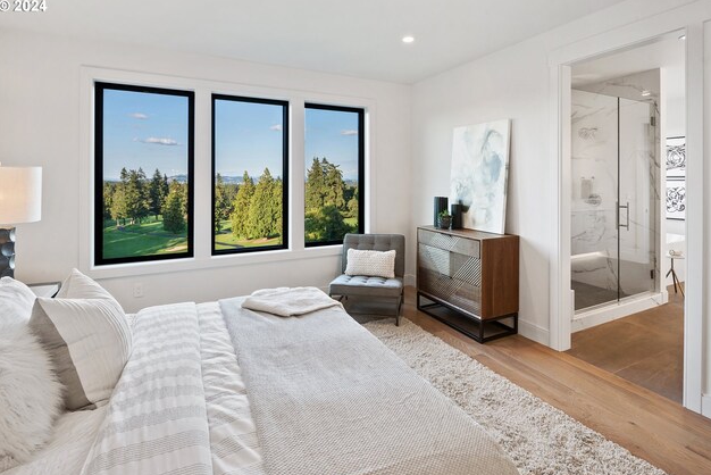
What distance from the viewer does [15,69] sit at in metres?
3.06

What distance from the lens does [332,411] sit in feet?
4.02

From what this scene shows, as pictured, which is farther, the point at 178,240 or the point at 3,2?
the point at 178,240

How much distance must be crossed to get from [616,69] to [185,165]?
429 cm

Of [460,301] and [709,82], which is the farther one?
[460,301]

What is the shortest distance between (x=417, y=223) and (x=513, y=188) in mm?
1489

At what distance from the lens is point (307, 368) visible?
1.52 meters

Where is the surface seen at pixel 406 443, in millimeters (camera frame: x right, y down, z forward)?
(141, 574, 1086)

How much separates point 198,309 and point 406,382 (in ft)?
4.57

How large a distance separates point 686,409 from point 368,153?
3.54 metres

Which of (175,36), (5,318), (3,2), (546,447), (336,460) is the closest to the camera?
(336,460)

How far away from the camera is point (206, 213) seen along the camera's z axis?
3840mm

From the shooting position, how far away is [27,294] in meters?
1.65

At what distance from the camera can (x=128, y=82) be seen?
11.3 feet

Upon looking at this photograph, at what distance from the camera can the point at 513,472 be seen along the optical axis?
1083mm

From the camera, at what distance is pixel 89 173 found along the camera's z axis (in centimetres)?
334

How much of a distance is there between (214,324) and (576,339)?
302cm

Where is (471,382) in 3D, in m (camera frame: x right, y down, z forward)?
(0.77, 0.96, 2.58)

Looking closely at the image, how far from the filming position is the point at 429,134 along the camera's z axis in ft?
14.8

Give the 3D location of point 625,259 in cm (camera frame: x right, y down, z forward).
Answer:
(287, 24, 414)

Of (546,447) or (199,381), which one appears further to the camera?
(546,447)

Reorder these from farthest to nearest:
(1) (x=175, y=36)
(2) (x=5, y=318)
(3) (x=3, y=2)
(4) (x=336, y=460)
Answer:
(1) (x=175, y=36)
(3) (x=3, y=2)
(2) (x=5, y=318)
(4) (x=336, y=460)

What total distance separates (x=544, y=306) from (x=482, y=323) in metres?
0.54
